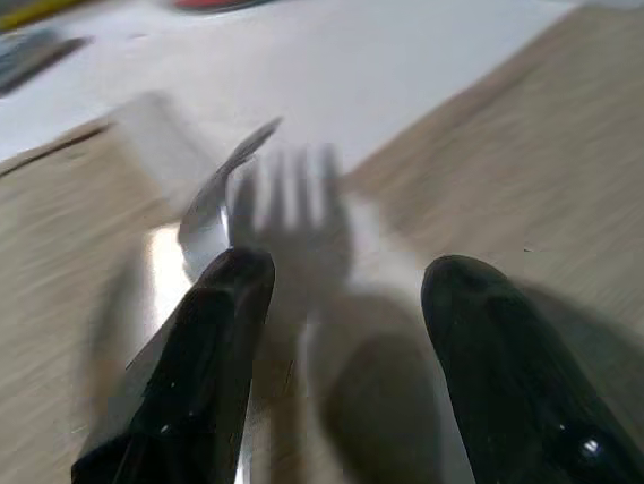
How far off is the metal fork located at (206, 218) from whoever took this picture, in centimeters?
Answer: ~14.2 centimeters.
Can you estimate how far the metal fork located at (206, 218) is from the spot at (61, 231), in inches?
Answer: ~2.0 inches.
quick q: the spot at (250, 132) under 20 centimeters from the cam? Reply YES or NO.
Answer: YES.
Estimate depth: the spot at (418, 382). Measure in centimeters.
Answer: ~10.2 centimeters.
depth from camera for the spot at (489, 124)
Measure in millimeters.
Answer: ~141 millimeters.
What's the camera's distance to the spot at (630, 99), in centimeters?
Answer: ~13.5 centimeters.
